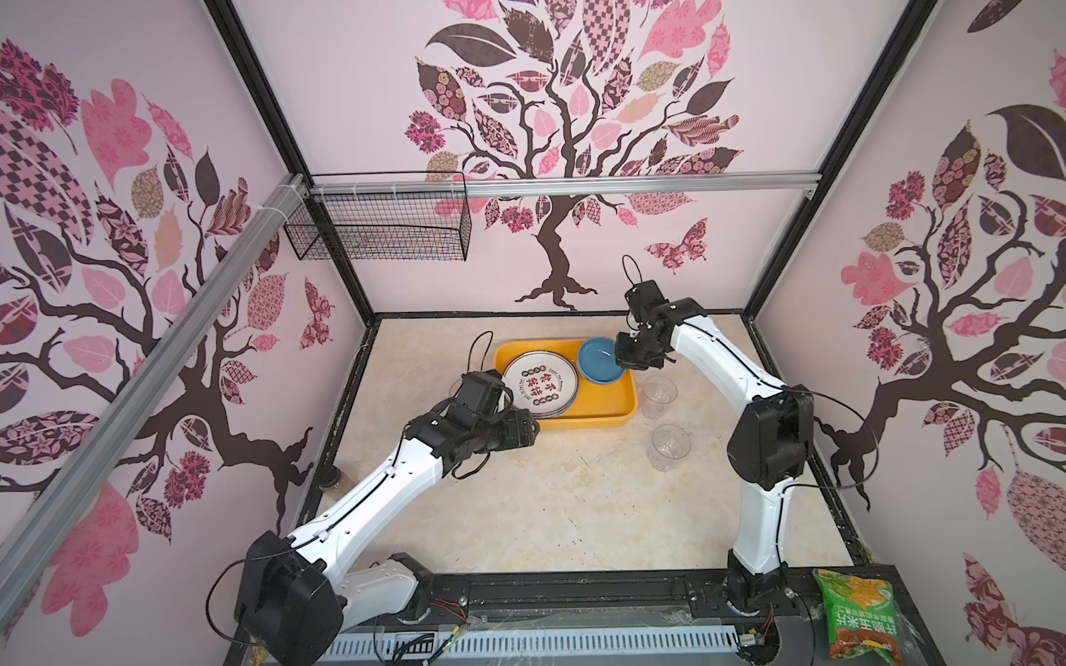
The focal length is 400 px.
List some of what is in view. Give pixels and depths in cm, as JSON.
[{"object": "black base rail", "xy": [599, 600], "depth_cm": 77.0}, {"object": "white vented strip", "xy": [344, 646], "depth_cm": 72.0}, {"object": "green snack bag", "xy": [860, 612], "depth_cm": 70.4}, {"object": "black wire basket", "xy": [416, 226], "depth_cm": 81.1}]
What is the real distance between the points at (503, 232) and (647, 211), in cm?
37.9
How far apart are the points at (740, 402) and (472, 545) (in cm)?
60.3
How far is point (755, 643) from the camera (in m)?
0.74
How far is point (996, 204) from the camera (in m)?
0.60
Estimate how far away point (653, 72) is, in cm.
78.5
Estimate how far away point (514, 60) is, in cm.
76.5
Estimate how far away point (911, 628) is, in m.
0.72
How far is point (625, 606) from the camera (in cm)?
75.0
